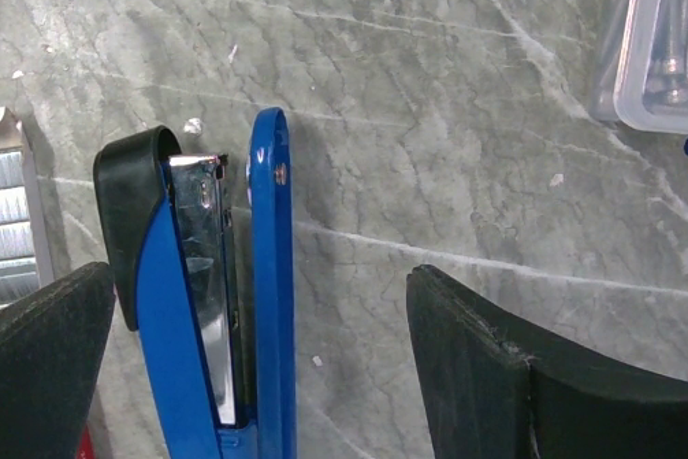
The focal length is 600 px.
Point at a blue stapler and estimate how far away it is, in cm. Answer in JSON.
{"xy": [216, 350], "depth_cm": 19.9}
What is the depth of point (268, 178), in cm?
18.1
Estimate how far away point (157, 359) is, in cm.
20.0
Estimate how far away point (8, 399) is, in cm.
9.4
